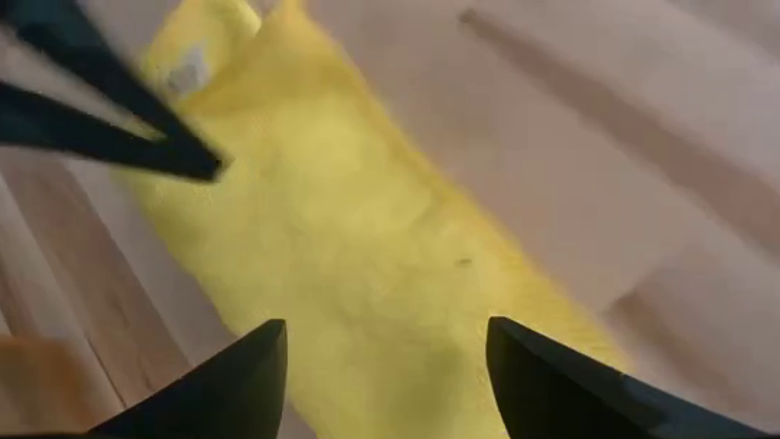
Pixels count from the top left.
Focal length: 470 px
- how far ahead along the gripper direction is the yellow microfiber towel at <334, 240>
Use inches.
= 3.0
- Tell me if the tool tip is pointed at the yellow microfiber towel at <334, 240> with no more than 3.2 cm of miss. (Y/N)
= Y
